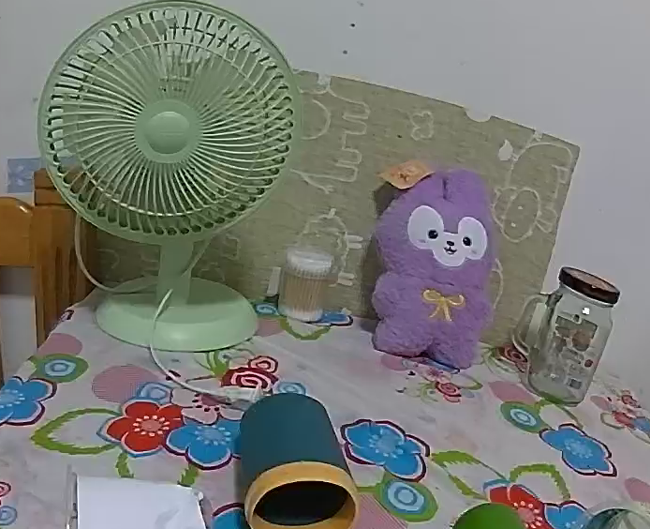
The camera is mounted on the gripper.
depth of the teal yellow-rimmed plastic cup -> 30.9 cm
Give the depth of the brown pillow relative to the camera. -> This image doesn't seem to have a brown pillow in it.
